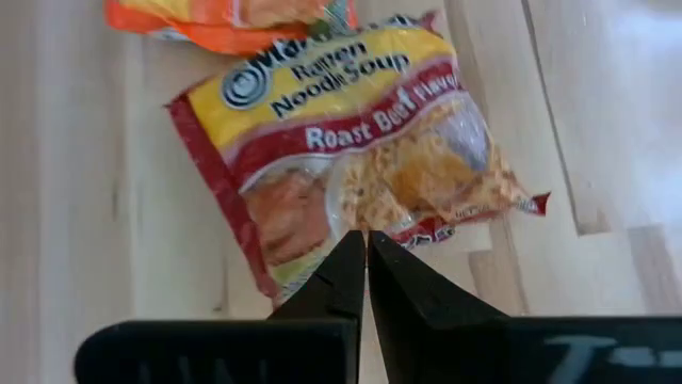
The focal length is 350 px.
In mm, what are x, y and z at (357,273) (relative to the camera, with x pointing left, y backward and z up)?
(-4, -76, -18)

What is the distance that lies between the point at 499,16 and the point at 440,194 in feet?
0.400

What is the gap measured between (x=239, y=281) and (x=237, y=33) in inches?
4.72

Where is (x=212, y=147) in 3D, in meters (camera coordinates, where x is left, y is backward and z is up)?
(0.055, -0.151, 0.018)

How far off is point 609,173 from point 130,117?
0.252m

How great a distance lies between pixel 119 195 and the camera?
17.6cm

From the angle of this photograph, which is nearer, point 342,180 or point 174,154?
point 342,180

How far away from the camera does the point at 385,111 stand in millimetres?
144

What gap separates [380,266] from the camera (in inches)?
3.27

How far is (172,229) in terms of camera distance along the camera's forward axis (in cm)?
17.4

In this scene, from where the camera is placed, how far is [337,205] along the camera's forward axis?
0.134m

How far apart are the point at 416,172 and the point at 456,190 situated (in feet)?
0.057

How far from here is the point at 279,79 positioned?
0.151m

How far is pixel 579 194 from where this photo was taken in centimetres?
17.7

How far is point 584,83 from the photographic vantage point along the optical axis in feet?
0.612

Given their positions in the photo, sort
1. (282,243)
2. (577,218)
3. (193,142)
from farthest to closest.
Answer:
(577,218) → (193,142) → (282,243)
